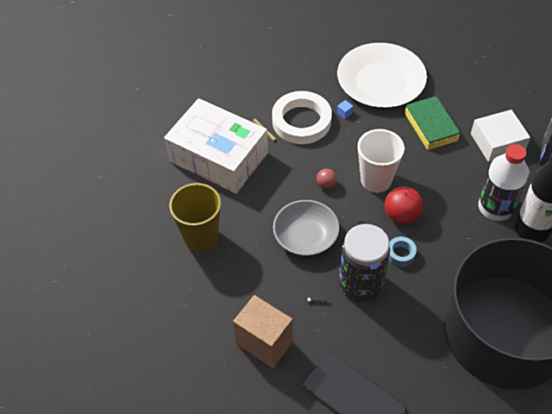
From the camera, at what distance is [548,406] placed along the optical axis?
45.33 inches

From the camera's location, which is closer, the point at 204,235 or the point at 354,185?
the point at 204,235

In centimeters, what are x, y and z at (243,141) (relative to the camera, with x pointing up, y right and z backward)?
(11.6, -5.7, -136.8)

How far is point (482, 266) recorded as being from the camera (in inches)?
48.66

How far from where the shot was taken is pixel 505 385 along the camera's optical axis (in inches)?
45.66

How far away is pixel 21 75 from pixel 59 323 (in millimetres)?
578

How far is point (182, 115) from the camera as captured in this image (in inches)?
58.95

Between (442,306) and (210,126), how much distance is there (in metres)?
0.512

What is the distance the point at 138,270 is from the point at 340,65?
0.575 meters

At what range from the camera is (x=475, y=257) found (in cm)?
119.4

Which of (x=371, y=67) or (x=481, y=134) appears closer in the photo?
(x=481, y=134)

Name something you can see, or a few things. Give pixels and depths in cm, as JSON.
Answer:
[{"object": "box", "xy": [216, 145], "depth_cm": 136.4}]

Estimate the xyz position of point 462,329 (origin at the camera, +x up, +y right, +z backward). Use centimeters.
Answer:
(-17.7, 27.0, -112.3)

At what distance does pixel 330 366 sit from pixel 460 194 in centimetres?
40.6

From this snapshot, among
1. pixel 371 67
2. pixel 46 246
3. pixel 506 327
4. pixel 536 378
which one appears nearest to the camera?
pixel 536 378

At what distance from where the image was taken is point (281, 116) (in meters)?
1.457

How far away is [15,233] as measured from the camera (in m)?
1.350

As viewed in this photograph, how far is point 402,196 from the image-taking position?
130.4 centimetres
